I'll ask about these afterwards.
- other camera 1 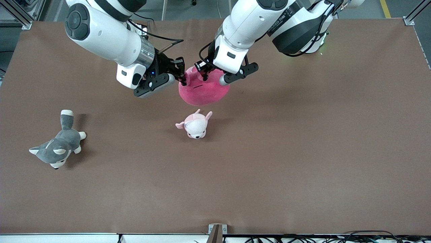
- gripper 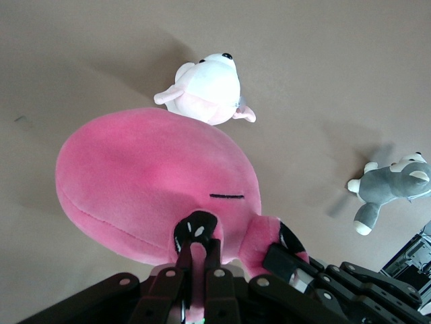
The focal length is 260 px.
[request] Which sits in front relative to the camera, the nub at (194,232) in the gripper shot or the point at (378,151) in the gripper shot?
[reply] the nub at (194,232) in the gripper shot
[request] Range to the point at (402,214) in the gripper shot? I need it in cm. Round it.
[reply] about 97 cm
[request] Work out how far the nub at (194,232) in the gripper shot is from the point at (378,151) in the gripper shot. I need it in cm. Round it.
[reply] about 80 cm
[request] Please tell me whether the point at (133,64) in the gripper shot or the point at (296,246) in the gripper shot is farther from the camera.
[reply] the point at (133,64) in the gripper shot
